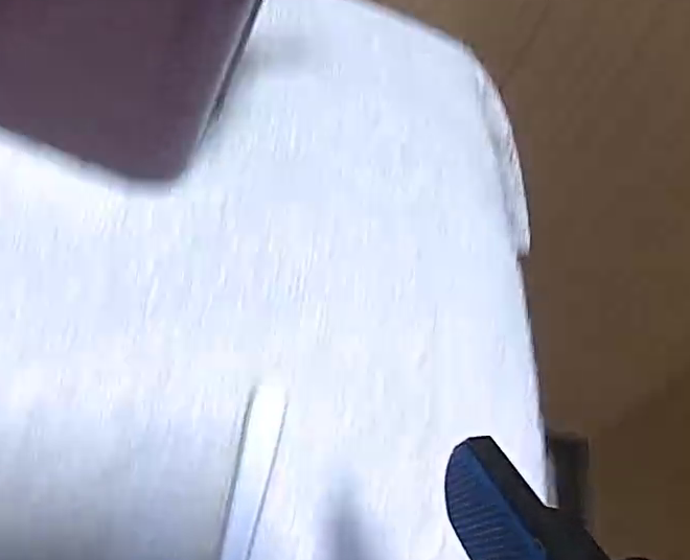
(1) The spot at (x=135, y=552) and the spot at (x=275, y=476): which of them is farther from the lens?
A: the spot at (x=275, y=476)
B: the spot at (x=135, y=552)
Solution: A
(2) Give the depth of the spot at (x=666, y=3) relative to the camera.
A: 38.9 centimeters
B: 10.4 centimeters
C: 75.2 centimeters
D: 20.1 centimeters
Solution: A
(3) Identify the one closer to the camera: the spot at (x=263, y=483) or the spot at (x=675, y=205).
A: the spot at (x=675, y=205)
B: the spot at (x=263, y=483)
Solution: B
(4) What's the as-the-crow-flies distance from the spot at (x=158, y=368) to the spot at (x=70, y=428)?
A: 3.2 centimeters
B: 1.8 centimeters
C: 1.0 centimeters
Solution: A
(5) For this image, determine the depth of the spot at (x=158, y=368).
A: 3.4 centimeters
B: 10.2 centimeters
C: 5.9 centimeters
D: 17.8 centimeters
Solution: D
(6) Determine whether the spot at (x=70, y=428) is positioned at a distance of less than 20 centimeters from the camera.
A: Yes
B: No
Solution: A
